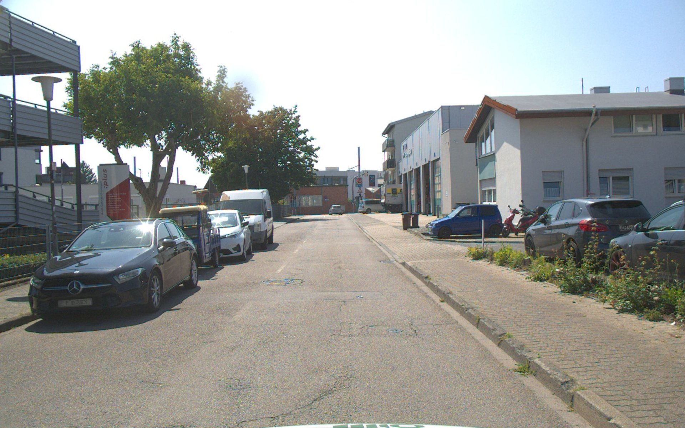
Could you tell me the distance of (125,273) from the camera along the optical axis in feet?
28.5

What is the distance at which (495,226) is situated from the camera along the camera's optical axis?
2530 cm

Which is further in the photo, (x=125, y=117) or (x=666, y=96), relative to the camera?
(x=666, y=96)

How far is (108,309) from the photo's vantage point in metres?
8.39

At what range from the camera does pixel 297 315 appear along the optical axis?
27.1 ft

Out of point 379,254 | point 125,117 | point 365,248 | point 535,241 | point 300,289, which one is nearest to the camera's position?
point 300,289

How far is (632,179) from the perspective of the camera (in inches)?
1082

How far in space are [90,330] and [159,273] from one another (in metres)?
1.82

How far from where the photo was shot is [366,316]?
8.21 metres

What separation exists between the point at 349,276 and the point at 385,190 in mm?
62927

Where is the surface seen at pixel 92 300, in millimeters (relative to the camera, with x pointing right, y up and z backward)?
(-3576, -1205, -8061)

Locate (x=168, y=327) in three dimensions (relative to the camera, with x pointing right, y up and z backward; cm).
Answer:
(-238, -148, -763)

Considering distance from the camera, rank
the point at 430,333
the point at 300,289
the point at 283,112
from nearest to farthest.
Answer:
the point at 430,333, the point at 300,289, the point at 283,112

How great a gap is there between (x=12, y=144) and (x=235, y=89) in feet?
37.3

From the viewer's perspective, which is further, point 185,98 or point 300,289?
point 185,98

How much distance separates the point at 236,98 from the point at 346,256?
14.3m

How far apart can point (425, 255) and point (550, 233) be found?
459cm

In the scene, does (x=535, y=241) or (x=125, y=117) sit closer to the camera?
(x=535, y=241)

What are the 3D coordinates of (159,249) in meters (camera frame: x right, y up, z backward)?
(-3.16, -0.62, -9.65)

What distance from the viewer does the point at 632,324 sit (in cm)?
653

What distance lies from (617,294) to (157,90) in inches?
973

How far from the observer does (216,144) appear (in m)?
29.9

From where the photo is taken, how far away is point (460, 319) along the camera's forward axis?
26.0 ft
